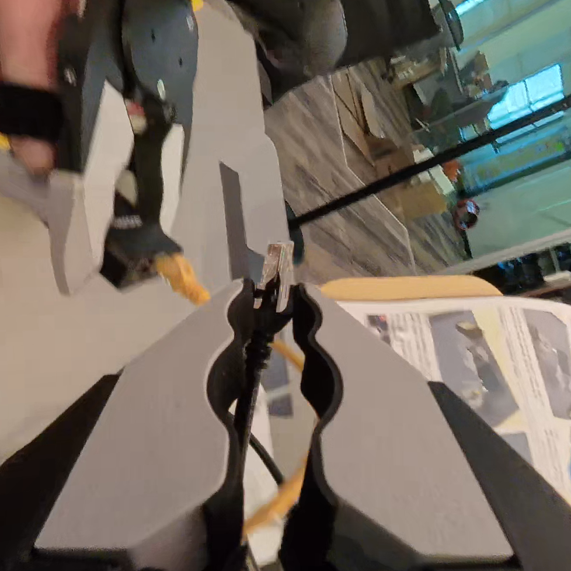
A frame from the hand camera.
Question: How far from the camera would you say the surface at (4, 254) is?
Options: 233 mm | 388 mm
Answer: 388 mm

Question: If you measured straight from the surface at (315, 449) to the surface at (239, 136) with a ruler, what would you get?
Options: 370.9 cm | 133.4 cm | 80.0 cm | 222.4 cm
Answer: 80.0 cm

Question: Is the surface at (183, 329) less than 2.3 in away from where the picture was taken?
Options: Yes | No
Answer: No

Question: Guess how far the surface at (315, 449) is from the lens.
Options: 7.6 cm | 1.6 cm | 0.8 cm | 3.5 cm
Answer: 7.6 cm

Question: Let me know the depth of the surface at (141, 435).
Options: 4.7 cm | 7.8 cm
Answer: 7.8 cm

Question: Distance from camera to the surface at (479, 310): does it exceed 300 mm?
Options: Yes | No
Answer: Yes

